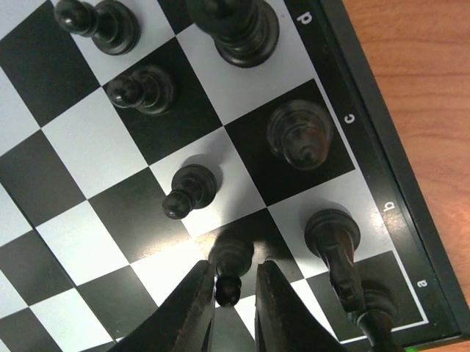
**How far forward is the board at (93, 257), measured from the fingertips along where the gripper points?
(A) 2.2 cm
(B) 1.1 cm
(C) 9.3 cm
(D) 4.5 cm**
A

**For alignment with the small black pawn at (147, 91), how much vertical motion in the tool frame does the gripper need?
(A) 5.8 cm up
(B) 5.8 cm down**
A

**Gripper needs to go left or right to reach the board?
(A) left
(B) right**
A

**Should you shift left or right to be lined up with the small black pawn at (147, 91)?
(A) left
(B) right**
A

